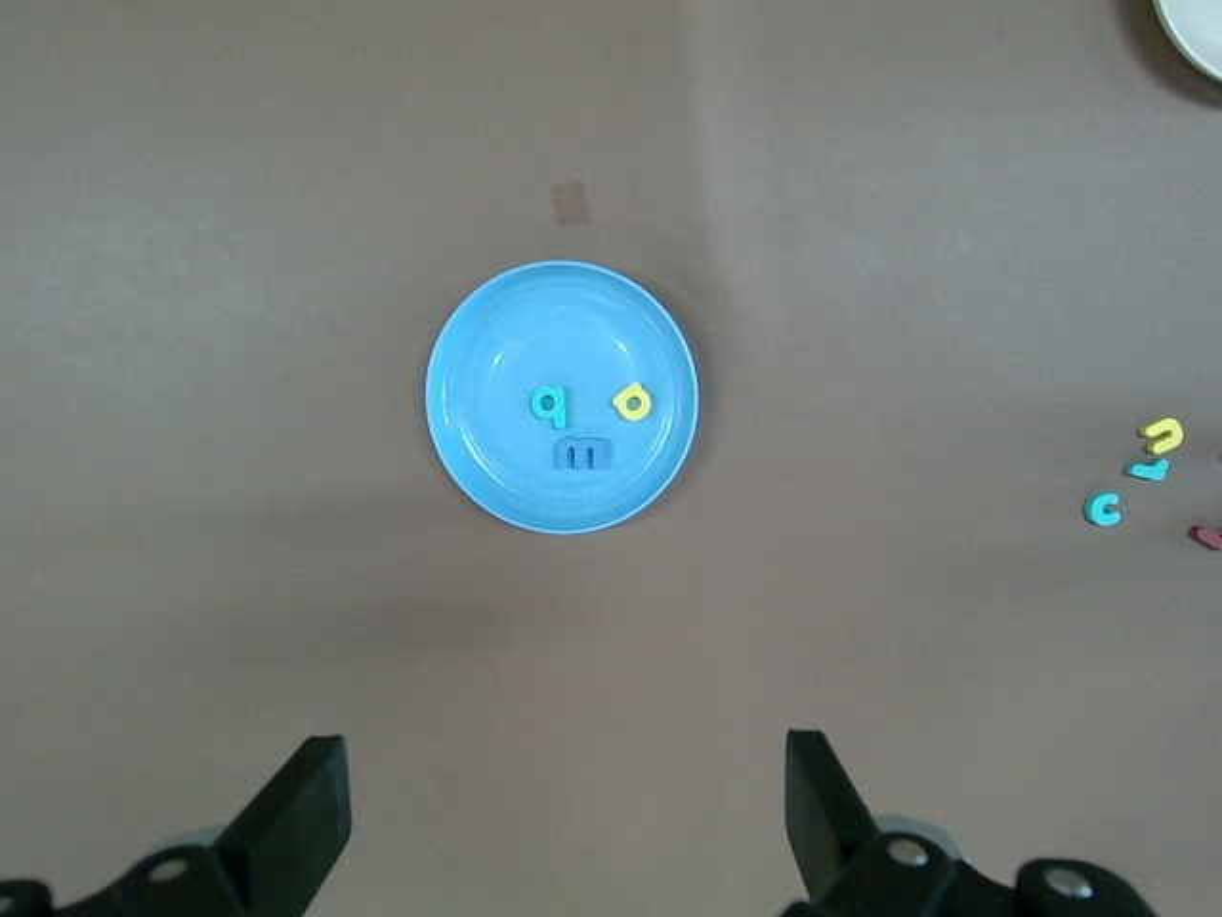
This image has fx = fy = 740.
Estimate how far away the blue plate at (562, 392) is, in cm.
54.1
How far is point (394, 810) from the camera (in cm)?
61.9
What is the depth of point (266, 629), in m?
0.60
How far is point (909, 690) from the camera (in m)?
0.59
